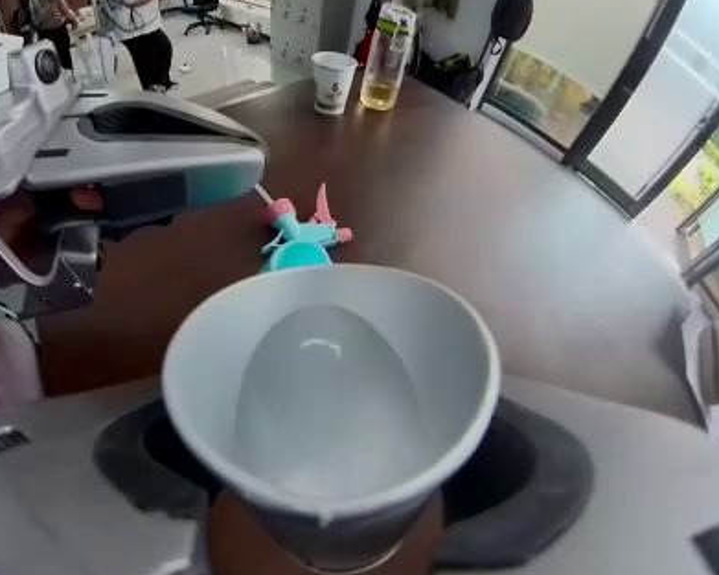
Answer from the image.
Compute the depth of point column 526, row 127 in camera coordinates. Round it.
203 cm
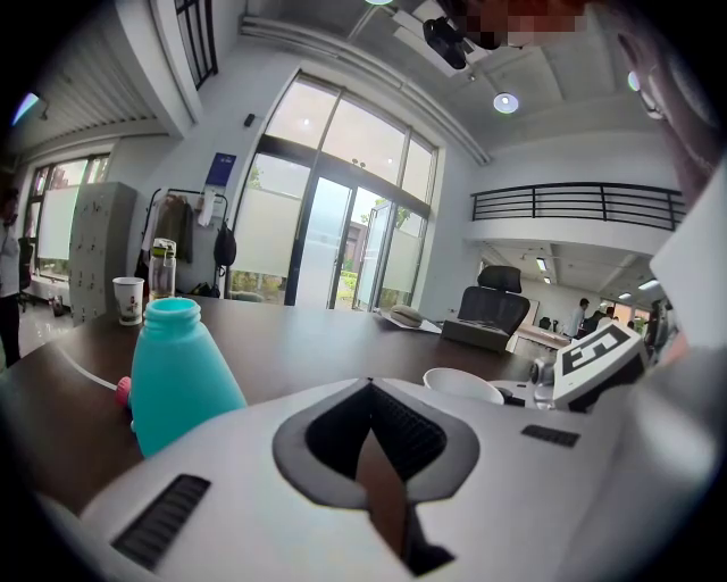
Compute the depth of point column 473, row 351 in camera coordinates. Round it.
47 cm
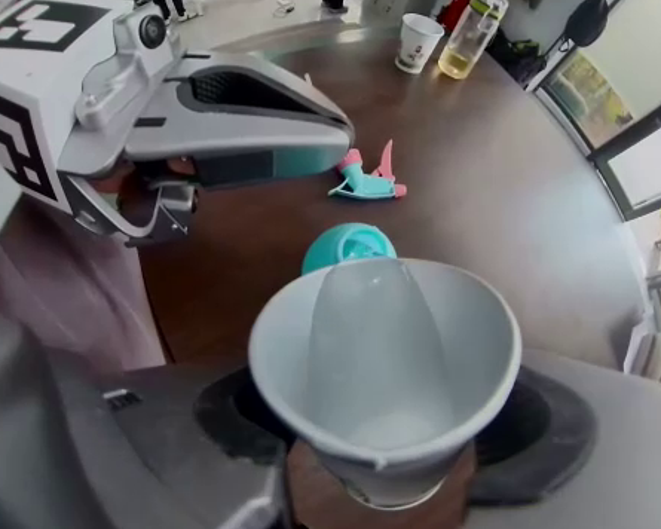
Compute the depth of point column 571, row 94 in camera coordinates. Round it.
95 cm
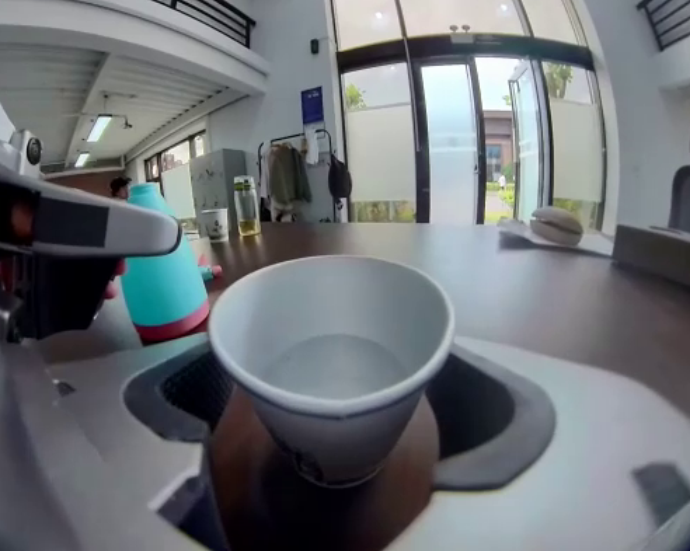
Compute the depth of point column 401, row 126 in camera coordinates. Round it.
213 cm
